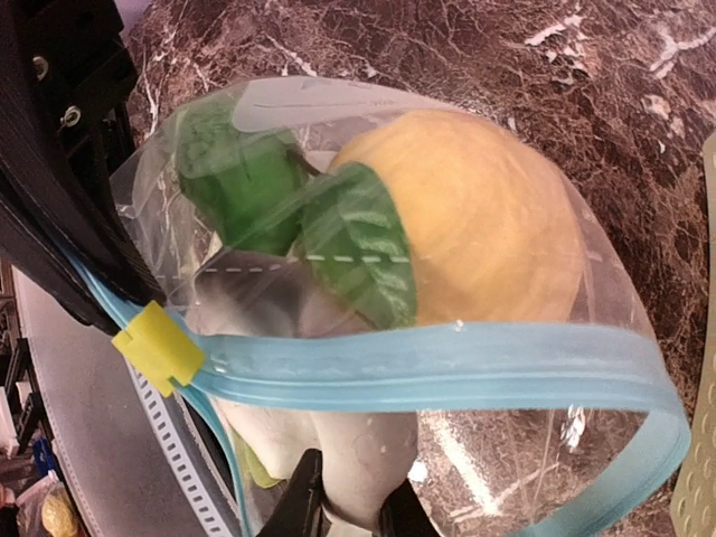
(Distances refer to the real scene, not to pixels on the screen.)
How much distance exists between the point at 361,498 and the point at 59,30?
0.139 metres

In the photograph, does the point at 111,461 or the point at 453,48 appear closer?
the point at 453,48

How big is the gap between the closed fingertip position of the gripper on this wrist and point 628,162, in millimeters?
181

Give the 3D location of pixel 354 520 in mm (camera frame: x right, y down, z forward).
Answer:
(1, 49, 64)

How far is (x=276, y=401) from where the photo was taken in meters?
0.061

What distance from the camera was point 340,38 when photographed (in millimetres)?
228

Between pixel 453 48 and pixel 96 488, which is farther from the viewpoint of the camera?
pixel 96 488

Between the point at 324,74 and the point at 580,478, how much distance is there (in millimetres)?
286

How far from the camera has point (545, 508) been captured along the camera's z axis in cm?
16.1

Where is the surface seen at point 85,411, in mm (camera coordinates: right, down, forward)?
(-346, 188, 402)

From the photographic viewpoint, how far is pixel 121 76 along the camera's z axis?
0.100 m

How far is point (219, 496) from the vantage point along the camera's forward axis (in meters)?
0.274

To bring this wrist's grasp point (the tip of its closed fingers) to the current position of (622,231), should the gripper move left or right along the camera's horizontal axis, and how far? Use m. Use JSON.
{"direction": "right", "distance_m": 0.132}

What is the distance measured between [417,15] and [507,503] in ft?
0.964

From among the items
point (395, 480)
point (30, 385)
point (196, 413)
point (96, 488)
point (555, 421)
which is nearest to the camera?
point (395, 480)

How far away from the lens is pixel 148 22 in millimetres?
364

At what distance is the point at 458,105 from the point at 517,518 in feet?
0.761

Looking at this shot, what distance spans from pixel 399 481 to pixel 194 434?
0.280m

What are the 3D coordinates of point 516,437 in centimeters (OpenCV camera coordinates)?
(8.8, 8.8, 17.3)

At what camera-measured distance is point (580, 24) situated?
6.12 inches

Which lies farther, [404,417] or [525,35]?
[525,35]

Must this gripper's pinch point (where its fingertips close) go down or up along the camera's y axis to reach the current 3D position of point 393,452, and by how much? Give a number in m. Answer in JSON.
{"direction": "up", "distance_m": 0.019}

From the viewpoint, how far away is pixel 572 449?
15.8 cm

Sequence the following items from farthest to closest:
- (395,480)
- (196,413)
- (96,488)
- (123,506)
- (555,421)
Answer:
(96,488) → (123,506) → (196,413) → (555,421) → (395,480)

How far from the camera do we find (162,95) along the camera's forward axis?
1.070 ft

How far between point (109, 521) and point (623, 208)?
669 mm

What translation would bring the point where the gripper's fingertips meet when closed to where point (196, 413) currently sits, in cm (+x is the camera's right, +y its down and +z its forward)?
(-12.5, 6.7, 19.2)
